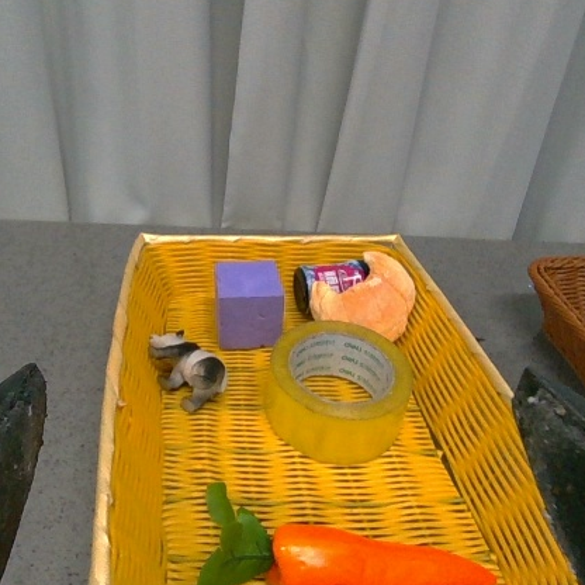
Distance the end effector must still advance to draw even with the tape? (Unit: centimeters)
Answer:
21.2 cm in the pointing direction.
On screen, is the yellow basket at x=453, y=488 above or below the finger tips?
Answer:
In the image, the yellow basket at x=453, y=488 is below the finger tips.
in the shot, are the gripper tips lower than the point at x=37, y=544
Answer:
No.
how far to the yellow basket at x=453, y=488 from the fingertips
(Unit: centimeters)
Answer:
That's about 36.2 cm.
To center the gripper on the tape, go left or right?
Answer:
Right, I think.
